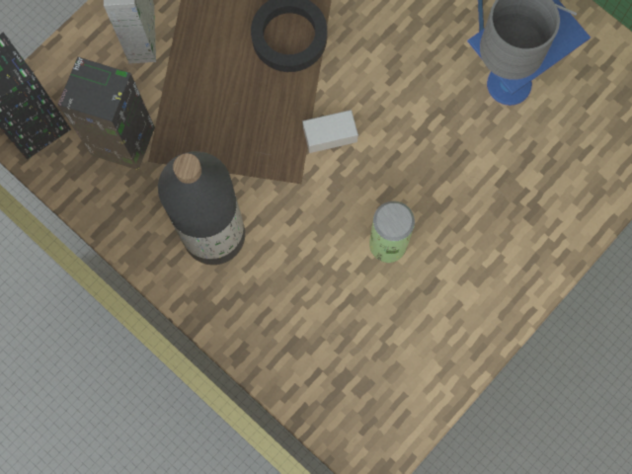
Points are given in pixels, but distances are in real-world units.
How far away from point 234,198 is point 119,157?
0.248 m

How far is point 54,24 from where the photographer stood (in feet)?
8.153

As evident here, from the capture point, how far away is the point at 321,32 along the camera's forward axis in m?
1.560

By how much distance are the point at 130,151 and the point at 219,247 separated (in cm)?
18.6

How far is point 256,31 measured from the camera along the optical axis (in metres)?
1.561

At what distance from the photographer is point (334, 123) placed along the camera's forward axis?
151.7cm

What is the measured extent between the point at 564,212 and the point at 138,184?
23.68 inches

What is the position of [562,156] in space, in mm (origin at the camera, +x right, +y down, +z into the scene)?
(352, -115, 1539)

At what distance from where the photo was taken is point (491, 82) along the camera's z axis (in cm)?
155.8

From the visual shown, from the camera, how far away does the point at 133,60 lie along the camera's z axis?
5.143ft

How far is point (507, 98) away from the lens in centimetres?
155.2

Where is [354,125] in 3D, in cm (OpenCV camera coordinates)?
(5.3, -15.6, 151.6)

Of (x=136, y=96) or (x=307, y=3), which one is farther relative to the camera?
(x=307, y=3)

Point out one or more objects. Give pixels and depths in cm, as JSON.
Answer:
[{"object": "bottle", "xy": [202, 206], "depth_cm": 126.2}, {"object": "box", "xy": [330, 131], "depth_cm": 151.5}]

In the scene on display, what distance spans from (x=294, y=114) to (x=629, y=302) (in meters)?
1.088

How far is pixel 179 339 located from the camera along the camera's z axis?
230.7 cm
